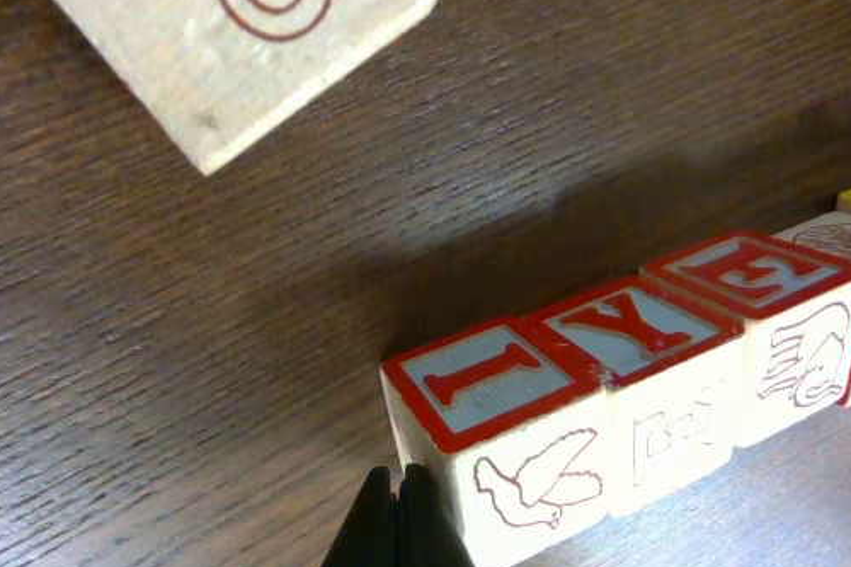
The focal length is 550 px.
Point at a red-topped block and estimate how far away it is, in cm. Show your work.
Location: (782, 286)
Edge pixels: (734, 231), (823, 408)
Span in pixels = sqrt((823 - 734)^2 + (408 - 231)^2) = 198 px
Real span ≈ 4.0 cm
Depth = focal length * real span / span in pixels = 550 * 4.0 / 198 = 11.1 cm
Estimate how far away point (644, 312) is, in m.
0.10
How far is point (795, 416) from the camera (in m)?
0.11
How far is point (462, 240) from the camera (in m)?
0.10
